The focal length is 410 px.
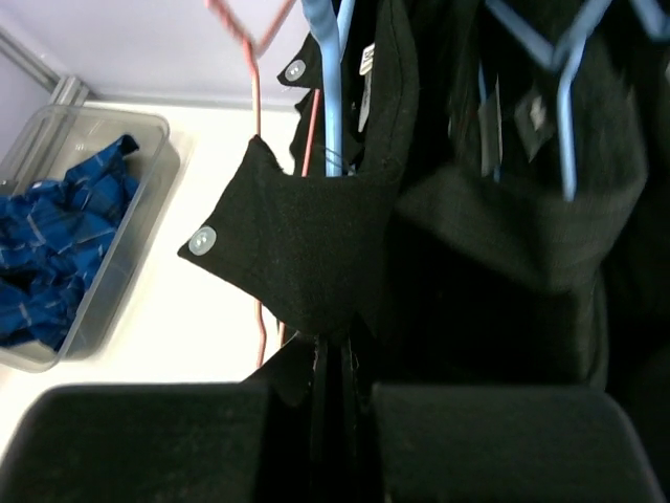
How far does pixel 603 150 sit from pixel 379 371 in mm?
129

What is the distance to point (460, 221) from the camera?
17.3 cm

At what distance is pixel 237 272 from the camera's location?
0.136m

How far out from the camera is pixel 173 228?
688 millimetres

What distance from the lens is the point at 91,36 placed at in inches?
27.54

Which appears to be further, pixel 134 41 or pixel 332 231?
pixel 134 41

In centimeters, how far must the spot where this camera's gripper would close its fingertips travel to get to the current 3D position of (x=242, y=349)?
47.2

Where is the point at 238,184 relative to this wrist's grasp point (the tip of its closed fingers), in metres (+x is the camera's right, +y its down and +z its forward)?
(-0.035, -0.045, 0.001)

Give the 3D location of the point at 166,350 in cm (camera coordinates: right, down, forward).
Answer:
(-25.8, 14.1, 61.1)

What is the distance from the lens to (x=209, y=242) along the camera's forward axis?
14.7 centimetres

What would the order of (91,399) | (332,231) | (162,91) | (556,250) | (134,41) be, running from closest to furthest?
(91,399), (332,231), (556,250), (134,41), (162,91)

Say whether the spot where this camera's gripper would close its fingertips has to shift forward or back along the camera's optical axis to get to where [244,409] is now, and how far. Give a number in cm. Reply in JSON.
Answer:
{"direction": "back", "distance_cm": 11.7}

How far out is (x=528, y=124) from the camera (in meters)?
0.165

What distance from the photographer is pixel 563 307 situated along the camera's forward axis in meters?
0.170

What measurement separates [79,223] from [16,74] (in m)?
0.405

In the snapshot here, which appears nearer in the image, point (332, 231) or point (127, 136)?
point (332, 231)

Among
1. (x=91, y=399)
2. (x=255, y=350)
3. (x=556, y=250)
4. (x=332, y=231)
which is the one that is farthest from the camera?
(x=255, y=350)

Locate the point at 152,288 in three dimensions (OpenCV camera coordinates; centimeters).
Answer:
(-30.0, 5.2, 65.5)

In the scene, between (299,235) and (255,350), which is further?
(255,350)

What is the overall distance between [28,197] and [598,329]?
0.772m

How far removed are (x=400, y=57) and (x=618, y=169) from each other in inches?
3.61

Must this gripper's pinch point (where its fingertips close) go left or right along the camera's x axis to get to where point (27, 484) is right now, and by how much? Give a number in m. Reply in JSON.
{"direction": "left", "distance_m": 0.021}

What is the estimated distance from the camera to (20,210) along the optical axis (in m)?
0.616

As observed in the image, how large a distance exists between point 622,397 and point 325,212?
0.521 ft

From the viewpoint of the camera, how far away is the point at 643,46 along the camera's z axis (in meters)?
0.149

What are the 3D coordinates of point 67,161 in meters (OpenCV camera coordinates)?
(-0.528, -0.183, 0.788)
